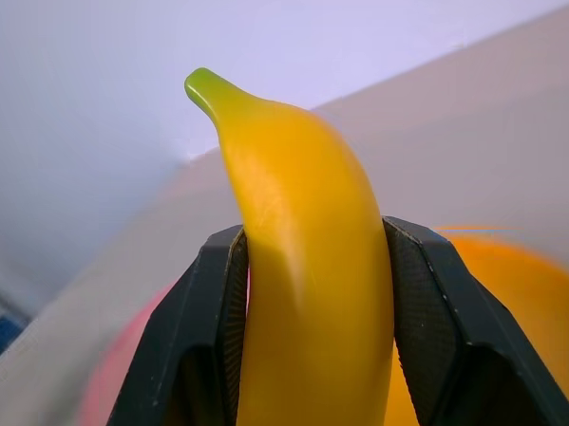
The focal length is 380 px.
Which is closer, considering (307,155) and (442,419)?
(442,419)

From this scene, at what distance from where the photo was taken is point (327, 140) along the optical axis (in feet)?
0.313

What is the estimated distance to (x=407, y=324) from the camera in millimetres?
76

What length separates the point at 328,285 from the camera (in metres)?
0.078

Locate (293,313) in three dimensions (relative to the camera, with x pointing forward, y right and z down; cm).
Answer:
(7.8, 0.2, 2.1)

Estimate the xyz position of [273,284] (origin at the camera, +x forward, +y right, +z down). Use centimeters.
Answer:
(8.1, -0.2, 1.5)

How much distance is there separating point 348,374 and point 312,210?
3.5 cm

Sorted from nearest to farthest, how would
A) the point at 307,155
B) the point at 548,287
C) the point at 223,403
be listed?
the point at 223,403 → the point at 307,155 → the point at 548,287

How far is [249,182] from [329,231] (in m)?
0.023

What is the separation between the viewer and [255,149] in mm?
91

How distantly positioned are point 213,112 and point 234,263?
5.0cm

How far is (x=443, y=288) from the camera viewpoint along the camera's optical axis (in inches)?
2.53

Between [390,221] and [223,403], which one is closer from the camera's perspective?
[223,403]

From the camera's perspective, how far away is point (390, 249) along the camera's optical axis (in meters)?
0.088

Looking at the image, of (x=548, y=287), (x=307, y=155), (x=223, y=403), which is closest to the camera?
(x=223, y=403)

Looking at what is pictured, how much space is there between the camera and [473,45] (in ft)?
1.507

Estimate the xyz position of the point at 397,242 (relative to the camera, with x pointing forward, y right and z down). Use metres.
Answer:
(0.084, 0.025, 0.007)

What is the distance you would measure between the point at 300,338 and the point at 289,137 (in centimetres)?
4.7

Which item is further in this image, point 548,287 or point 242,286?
point 548,287

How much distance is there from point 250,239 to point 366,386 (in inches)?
1.58

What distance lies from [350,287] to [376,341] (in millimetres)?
12

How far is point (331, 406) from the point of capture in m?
0.075

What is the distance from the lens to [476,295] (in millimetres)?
64
